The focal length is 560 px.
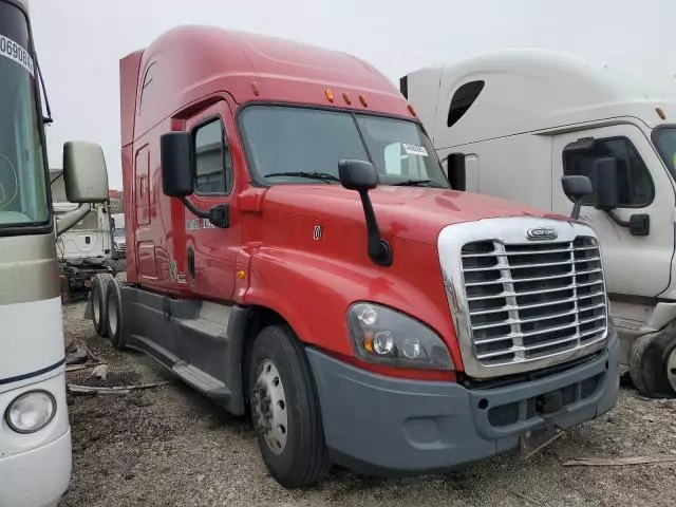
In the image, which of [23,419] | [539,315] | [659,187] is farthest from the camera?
[659,187]

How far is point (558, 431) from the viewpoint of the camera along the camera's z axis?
10.7ft

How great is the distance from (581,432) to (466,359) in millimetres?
2004

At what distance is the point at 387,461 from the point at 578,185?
94.6 inches

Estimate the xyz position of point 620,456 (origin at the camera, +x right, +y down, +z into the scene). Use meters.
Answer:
(1.96, 1.41, 3.87)

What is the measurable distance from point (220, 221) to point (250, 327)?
879mm

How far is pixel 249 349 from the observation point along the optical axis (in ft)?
12.9

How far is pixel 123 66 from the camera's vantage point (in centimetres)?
687

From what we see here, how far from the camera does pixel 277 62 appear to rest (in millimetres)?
4664

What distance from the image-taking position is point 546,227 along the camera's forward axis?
3.20 meters

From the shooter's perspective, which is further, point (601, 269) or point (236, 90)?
point (236, 90)

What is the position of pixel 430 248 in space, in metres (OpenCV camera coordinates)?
(0.49, -0.02, 2.93)

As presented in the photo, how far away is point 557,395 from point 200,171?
129 inches

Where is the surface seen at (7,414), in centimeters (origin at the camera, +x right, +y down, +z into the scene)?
(-141, 69, 239)

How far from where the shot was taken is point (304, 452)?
10.6 ft

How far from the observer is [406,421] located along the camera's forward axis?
9.23 feet

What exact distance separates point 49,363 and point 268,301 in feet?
4.38

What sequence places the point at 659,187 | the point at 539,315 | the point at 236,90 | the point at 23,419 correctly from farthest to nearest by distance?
the point at 659,187 > the point at 236,90 > the point at 539,315 > the point at 23,419

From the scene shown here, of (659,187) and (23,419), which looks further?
(659,187)

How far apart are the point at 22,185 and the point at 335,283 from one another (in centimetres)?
162

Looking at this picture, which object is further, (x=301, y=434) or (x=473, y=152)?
(x=473, y=152)

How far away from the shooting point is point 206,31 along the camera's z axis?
4.90 meters

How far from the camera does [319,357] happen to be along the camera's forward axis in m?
3.08
